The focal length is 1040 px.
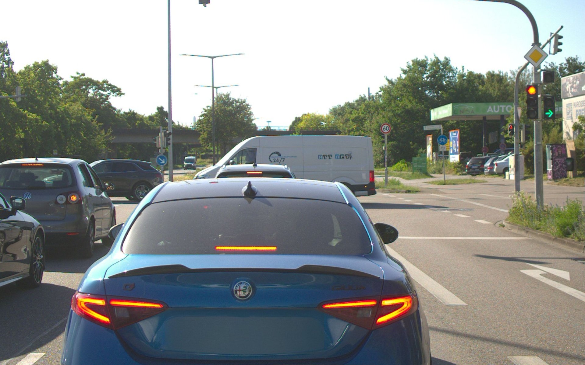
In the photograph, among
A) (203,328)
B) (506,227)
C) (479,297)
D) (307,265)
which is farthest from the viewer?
(506,227)

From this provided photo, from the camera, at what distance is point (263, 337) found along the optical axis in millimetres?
4672

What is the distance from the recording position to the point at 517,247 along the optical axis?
19.4 meters

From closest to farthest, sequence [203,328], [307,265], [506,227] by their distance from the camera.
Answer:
1. [203,328]
2. [307,265]
3. [506,227]

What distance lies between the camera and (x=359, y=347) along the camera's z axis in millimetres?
4626

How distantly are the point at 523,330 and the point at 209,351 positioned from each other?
5.66 m

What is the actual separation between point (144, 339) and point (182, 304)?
236 millimetres

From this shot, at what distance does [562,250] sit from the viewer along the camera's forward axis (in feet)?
60.9

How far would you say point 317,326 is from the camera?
465 centimetres

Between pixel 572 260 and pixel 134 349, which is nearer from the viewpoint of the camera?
pixel 134 349

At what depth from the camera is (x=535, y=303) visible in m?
11.5

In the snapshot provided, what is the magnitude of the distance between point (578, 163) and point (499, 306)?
4582 centimetres

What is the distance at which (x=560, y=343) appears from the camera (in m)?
8.91

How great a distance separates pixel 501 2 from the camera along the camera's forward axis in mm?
24712

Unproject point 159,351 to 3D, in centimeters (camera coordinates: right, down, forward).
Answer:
(-58, 76, 462)

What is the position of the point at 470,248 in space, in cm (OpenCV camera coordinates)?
(322, 125, 1862)

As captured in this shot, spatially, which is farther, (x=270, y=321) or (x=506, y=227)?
(x=506, y=227)

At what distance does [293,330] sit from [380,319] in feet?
1.28

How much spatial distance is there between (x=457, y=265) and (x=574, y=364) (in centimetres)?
770

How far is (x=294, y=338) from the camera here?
459 centimetres

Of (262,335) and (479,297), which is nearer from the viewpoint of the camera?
(262,335)

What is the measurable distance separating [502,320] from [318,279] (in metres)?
6.23

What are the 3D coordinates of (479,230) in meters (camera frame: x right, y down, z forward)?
(4.25, 1.15, 23.47)
